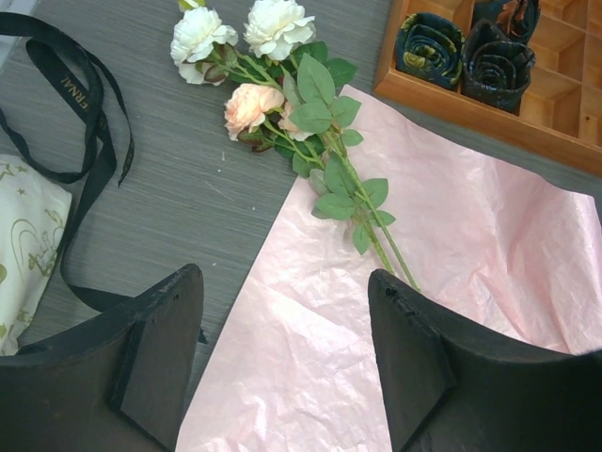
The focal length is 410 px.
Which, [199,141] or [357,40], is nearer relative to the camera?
[199,141]

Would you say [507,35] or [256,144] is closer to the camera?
[256,144]

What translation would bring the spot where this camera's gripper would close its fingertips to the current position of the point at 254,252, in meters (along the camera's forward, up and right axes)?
(0.277, -0.009, -0.043)

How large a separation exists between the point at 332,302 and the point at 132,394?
0.358 metres

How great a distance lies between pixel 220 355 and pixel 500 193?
37.2cm

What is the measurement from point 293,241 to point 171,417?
1.081 feet

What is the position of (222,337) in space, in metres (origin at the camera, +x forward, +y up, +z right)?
(0.392, -0.108, -0.076)

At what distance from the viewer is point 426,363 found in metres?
0.086

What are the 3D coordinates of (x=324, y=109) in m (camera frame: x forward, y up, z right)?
(0.406, 0.116, 0.024)

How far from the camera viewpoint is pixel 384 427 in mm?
412

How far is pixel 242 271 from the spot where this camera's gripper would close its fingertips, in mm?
276

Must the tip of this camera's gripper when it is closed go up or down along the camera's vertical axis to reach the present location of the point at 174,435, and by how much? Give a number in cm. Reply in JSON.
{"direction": "down", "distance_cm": 4.2}

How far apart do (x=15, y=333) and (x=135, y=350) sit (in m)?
0.340

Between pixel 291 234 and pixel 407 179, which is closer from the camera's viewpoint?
pixel 291 234

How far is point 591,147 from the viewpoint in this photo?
502mm

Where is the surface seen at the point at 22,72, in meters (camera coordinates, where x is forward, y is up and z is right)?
(0.414, 0.160, -0.292)

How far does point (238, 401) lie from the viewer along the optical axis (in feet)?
1.232

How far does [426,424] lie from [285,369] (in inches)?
13.07

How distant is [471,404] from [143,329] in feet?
0.219

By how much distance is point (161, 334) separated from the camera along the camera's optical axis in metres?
0.101

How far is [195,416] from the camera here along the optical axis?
14.06 inches

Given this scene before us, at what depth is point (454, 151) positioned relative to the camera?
0.510 metres

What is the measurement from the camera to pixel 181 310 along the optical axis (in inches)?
4.71

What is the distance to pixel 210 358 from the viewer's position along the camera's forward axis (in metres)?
0.382

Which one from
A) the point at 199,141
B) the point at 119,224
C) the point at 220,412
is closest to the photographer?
the point at 220,412

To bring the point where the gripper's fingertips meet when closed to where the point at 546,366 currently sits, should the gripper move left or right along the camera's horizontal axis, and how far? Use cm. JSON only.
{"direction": "right", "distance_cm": 3.5}

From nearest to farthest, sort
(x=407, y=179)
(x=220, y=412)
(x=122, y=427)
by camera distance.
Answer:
(x=122, y=427) < (x=220, y=412) < (x=407, y=179)
